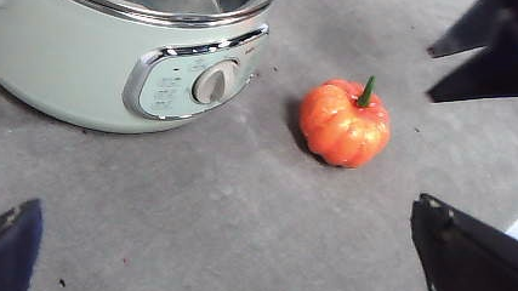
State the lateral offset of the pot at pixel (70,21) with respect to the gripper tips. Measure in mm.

Left 99 mm

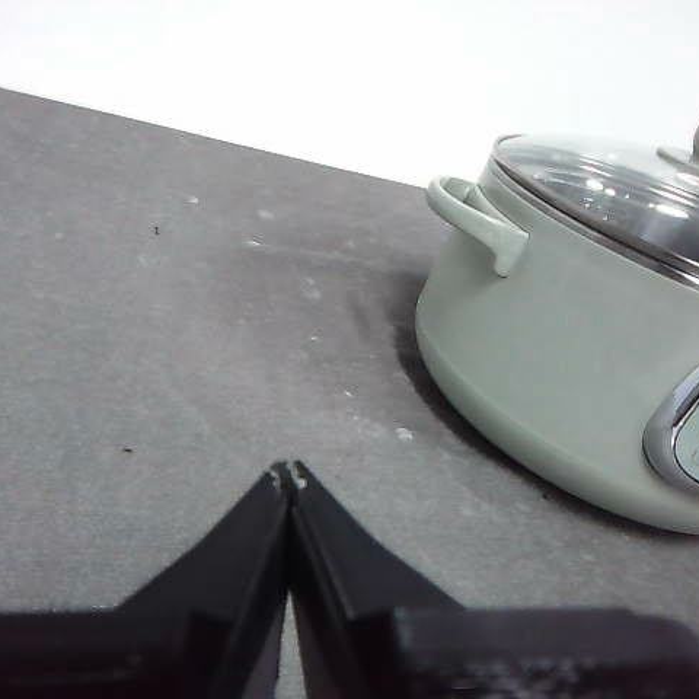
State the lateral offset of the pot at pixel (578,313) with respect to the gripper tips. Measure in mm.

Right 135 mm

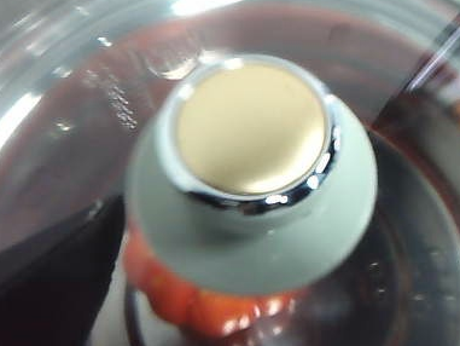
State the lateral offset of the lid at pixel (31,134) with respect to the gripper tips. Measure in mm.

Left 110 mm

